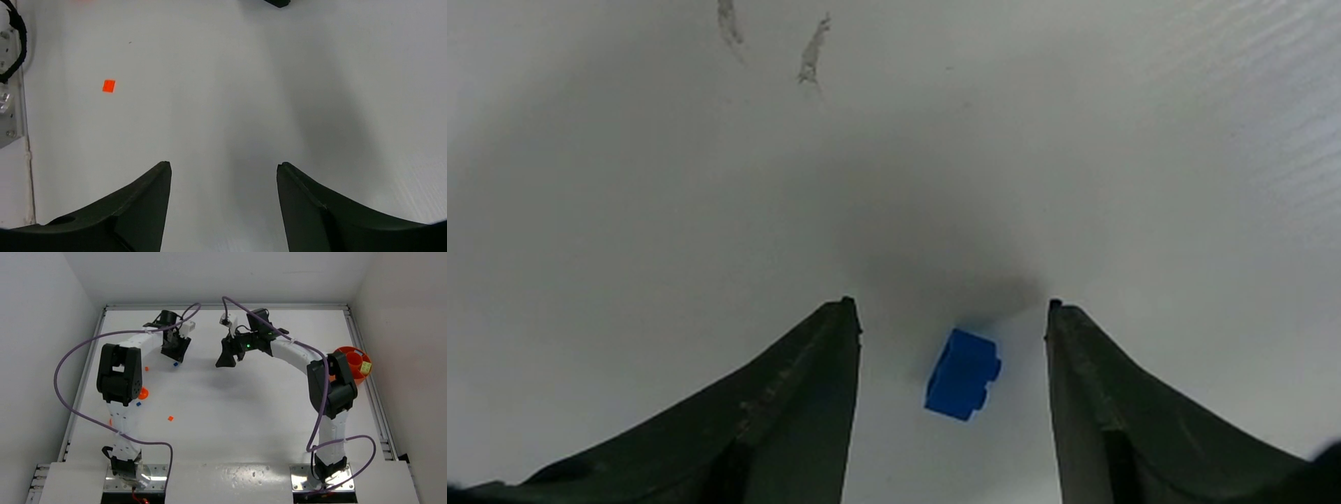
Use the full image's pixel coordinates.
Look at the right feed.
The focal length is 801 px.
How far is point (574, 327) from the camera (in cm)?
16.3
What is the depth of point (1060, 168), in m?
0.147
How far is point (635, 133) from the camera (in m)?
0.146
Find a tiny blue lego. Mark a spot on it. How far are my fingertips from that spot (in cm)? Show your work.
Where the fingertips would meet: pixel (950, 321), depth ≈ 14.9 cm
Tiny blue lego: pixel (963, 372), depth ≈ 16.1 cm
Forward = object depth - fingertip depth = 16.1 - 14.9 = 1.2 cm
Right of the fingertips ≈ 0.2 cm
Down from the fingertips ≈ 1.2 cm
Distance = sqrt(forward^2 + right^2 + down^2) = sqrt(1.2^2 + 0.2^2 + 1.2^2) = 1.7 cm
